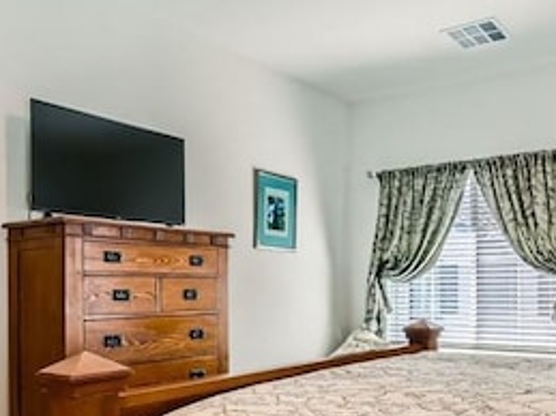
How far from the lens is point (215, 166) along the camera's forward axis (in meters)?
4.19

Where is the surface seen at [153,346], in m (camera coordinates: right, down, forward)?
(-0.58, 0.66, 3.06)

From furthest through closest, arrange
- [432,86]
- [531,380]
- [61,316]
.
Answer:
[432,86]
[61,316]
[531,380]

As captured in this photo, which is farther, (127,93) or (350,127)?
(350,127)

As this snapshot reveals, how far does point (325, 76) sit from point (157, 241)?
2193mm

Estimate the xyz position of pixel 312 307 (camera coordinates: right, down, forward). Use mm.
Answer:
(267, 761, 4796)

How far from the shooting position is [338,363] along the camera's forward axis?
2.34m

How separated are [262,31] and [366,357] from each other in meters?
2.27

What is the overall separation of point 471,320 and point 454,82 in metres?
1.76

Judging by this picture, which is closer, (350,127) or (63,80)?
(63,80)

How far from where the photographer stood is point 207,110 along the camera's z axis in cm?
419

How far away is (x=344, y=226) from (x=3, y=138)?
2.76 metres

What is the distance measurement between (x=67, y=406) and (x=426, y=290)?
3.76 meters

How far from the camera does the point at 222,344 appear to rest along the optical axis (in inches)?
135

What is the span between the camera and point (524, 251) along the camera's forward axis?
425 cm

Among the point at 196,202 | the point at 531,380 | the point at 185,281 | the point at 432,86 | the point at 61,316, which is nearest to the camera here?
the point at 531,380

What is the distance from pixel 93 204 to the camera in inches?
129

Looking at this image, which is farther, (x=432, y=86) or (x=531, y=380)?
(x=432, y=86)

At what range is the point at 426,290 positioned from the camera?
4.81 m

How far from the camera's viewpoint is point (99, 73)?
3.59 m

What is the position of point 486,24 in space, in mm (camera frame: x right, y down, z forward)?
(1218, -1054, 3757)

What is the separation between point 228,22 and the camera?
3.96m

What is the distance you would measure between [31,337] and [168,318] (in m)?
0.60
